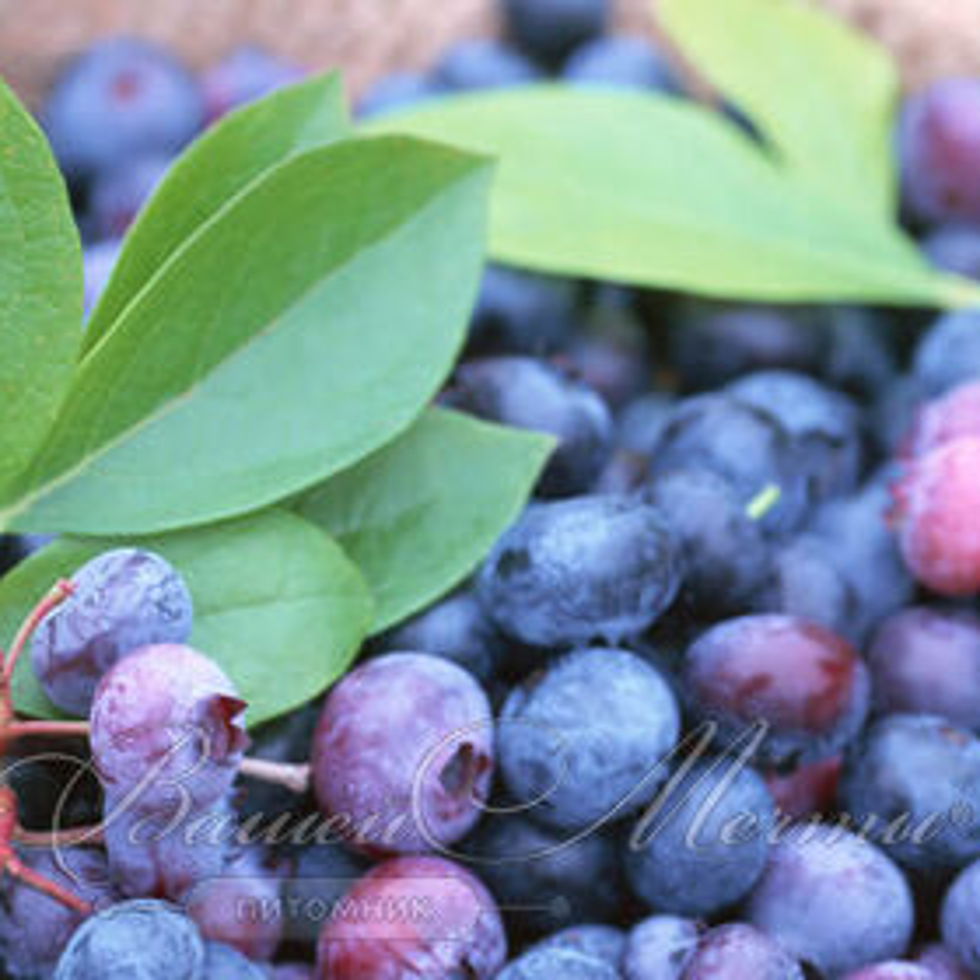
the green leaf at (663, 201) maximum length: 4.9 cm
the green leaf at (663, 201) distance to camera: 26.3 cm
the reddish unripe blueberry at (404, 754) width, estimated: 1.4 cm
